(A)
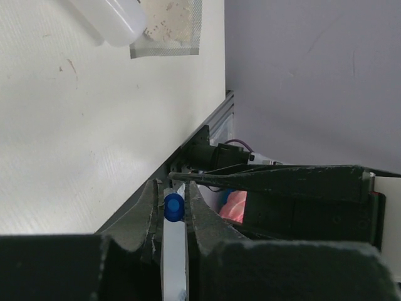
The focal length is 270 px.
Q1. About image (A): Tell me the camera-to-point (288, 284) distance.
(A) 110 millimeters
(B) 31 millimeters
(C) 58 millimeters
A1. (B) 31 millimeters

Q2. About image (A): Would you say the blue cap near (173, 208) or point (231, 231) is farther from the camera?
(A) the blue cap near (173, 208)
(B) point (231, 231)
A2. (A) the blue cap near (173, 208)

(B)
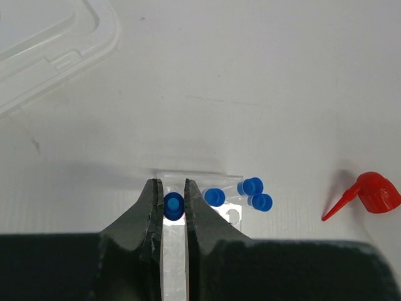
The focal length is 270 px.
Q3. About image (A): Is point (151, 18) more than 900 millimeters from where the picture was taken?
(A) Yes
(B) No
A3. (B) No

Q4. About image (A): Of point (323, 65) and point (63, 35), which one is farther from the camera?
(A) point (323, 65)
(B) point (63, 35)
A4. (A) point (323, 65)

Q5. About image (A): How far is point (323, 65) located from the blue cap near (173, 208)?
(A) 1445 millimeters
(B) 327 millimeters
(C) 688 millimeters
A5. (C) 688 millimeters

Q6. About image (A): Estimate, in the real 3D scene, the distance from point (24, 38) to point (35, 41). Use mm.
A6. 11 millimeters

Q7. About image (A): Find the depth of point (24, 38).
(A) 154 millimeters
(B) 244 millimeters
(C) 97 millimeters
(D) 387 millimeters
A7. (B) 244 millimeters

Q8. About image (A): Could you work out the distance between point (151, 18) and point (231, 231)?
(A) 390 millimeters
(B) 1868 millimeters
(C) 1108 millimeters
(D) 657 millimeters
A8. (A) 390 millimeters

